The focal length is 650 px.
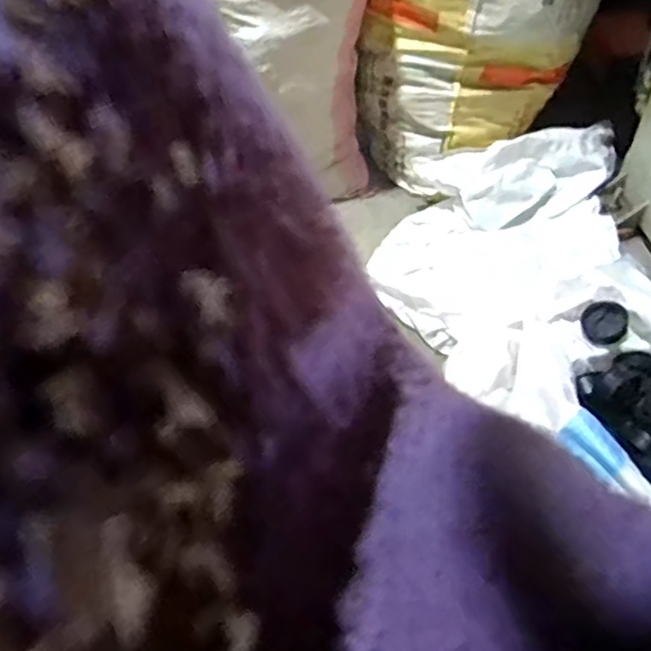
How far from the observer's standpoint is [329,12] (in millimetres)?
1207

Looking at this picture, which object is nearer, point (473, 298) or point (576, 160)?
point (473, 298)

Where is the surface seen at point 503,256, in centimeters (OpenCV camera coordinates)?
(38.0, -14.7, 138.1)

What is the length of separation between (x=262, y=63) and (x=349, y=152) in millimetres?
357

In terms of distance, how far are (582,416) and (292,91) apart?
0.808 meters

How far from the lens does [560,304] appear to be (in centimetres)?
111.0

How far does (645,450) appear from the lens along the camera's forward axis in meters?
0.961

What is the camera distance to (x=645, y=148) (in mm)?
1352

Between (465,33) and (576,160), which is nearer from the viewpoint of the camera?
(465,33)

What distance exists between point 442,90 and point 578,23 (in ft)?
0.953

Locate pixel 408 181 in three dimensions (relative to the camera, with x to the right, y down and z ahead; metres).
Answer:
(0.195, -0.341, 1.525)

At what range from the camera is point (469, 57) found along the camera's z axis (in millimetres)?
1329

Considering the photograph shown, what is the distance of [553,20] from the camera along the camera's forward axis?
1.280 metres

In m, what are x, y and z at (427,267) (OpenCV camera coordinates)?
(0.212, -0.120, 1.337)

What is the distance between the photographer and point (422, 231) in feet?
4.650

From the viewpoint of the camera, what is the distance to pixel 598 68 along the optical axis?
166.9cm

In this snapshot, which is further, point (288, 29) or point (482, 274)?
point (482, 274)

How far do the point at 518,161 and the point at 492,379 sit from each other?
1.830ft

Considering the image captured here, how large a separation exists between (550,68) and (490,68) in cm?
13.6

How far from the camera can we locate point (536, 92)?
4.646 ft

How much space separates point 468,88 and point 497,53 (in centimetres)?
8.9
